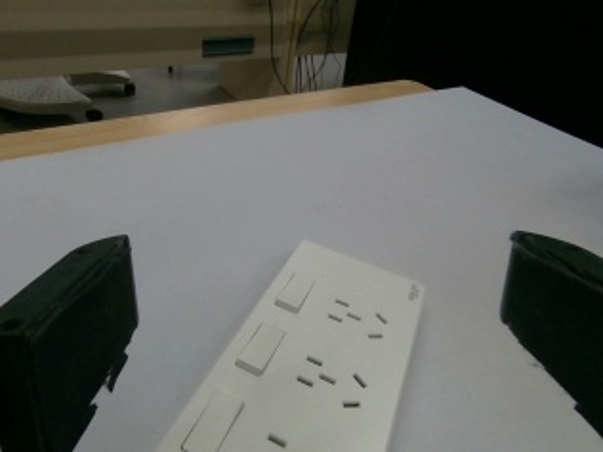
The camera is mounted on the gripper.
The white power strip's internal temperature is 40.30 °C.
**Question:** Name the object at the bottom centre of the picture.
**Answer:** It is a white power strip with sockets and switches.

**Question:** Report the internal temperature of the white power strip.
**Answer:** 40.30 °C

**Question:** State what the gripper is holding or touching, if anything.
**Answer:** The gripper is not holding anything.

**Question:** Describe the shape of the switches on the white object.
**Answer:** Rectangular

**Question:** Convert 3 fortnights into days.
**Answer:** 42 days

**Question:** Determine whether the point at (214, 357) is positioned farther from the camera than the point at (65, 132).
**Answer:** No.

